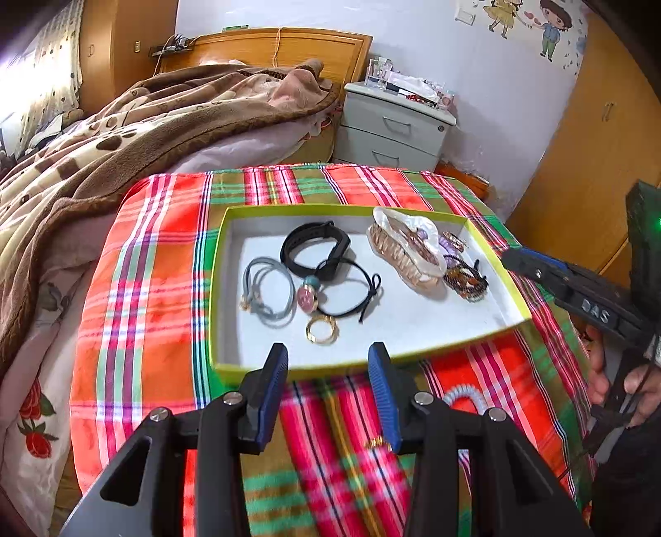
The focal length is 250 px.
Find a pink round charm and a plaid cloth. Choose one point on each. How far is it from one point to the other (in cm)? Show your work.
Pink round charm: pixel (306, 299), depth ≈ 18.5 cm
Plaid cloth: pixel (317, 480), depth ≈ 12.1 cm
Offset across the image ≈ 10.8 cm
Depth offset = 18.5 − 12.1 = 6.4 cm
Total distance = √(offset across the image² + depth offset²) = √(10.8² + 6.4²) = 12.6 cm
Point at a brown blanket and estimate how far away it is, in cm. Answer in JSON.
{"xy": [170, 114], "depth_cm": 58.2}
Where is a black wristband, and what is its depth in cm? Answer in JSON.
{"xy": [317, 230], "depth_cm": 23.6}
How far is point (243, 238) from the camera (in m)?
0.231
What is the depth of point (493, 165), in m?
1.037
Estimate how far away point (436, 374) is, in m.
0.176
